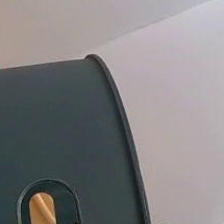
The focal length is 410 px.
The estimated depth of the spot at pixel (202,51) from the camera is 93.1 centimetres.
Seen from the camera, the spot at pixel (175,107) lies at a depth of 90.1 centimetres.
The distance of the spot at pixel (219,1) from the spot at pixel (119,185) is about 92.0 centimetres.
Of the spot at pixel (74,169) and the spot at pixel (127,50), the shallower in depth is the spot at pixel (74,169).
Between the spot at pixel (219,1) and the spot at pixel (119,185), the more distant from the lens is the spot at pixel (219,1).
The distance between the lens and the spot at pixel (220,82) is 90.4 centimetres.
